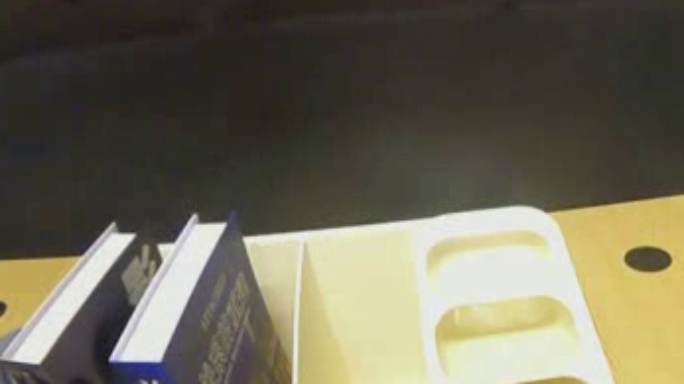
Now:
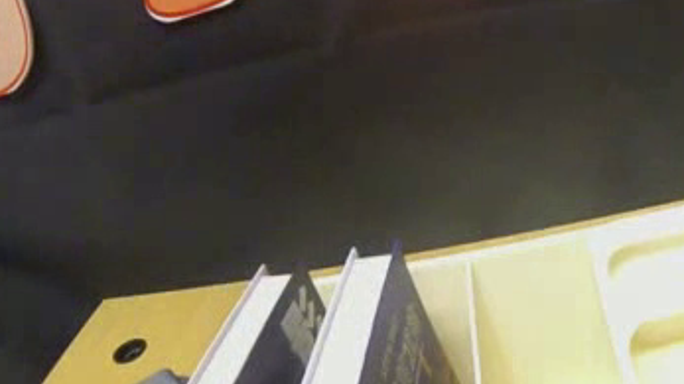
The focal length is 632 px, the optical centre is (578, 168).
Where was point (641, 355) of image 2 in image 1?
[448, 344]
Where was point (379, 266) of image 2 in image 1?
[214, 232]
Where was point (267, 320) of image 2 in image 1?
[108, 271]
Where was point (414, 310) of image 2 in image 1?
[244, 277]
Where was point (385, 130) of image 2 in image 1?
[247, 119]
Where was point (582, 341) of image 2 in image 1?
[402, 330]
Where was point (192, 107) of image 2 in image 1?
[74, 78]
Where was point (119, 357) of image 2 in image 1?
out of view
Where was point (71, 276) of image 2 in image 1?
out of view
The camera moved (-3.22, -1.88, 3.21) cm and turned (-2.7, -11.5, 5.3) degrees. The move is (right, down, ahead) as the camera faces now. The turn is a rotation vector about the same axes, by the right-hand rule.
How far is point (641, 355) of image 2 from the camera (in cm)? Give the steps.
Match in image 1: (448, 344)
Lens distortion: too large to triangulate
Depth by eye ≈ 35.0 cm
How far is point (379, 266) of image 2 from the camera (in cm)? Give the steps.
Match in image 1: (214, 232)
Lens distortion: too large to triangulate
Depth by eye ≈ 34.5 cm
